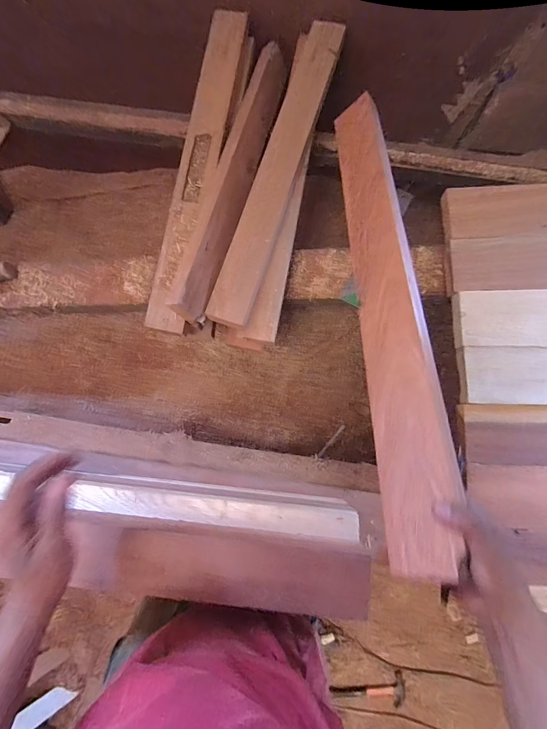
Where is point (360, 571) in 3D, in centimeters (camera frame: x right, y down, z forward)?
(10.9, 26.0, 42.1)

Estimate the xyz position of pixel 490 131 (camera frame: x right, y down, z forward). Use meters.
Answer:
(0.620, -0.664, 0.956)

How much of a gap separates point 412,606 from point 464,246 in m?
1.279

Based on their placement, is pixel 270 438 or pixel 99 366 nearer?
pixel 270 438

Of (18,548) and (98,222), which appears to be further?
(98,222)

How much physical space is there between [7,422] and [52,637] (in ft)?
3.144

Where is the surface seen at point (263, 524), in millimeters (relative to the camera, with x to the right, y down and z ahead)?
(-15, 237, 496)

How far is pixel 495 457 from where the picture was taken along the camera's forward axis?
1.990 ft

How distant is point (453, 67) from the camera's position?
85.1 cm

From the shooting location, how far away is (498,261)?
678 mm

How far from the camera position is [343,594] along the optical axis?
41.6 cm

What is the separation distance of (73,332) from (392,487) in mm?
1069

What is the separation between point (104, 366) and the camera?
1.056 meters

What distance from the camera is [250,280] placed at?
637mm

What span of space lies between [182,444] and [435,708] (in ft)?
4.586

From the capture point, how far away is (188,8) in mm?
871

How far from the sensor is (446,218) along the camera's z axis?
67.8cm

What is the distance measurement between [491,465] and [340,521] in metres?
0.321

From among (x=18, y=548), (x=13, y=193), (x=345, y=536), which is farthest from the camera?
(x=13, y=193)

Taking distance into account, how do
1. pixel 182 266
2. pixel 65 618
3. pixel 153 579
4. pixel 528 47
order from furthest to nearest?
pixel 65 618, pixel 528 47, pixel 182 266, pixel 153 579

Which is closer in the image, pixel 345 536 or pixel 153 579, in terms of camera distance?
pixel 153 579

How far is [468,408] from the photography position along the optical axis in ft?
2.027

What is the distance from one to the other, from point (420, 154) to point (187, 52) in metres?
0.716
